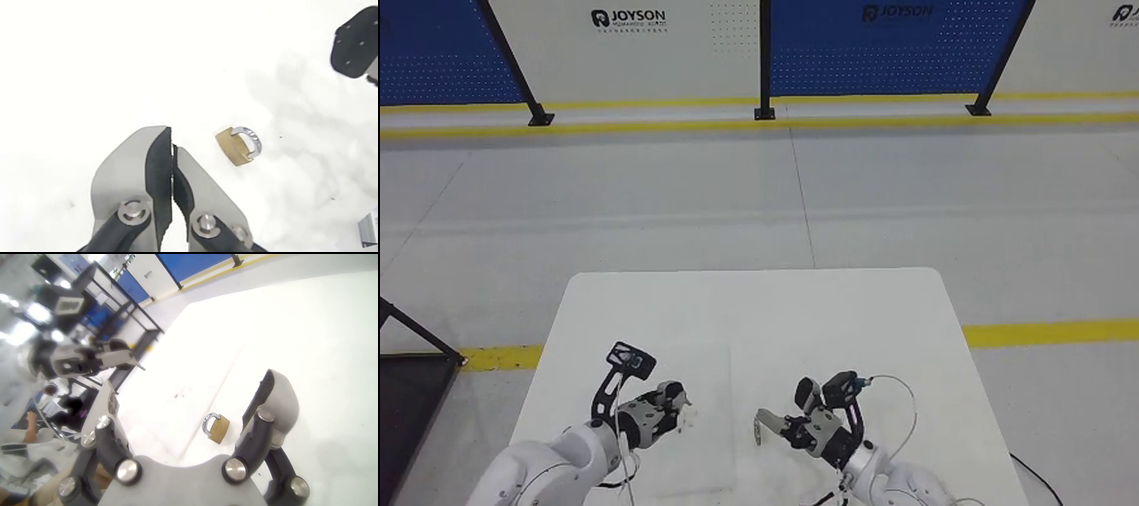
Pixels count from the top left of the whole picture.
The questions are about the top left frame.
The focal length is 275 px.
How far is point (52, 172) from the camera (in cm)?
27.8
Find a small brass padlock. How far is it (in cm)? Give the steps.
Position in the image: (239, 144)
Edges: (229, 127), (251, 161)
Size in the image = sqrt((251 - 229)^2 + (161 - 127)^2) = 40 px
Real size: about 4.8 cm
Depth = focal length * real size / size in the image = 275 * 4.8 / 40 = 33.0 cm
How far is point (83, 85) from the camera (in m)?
0.300
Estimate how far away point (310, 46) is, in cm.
40.9
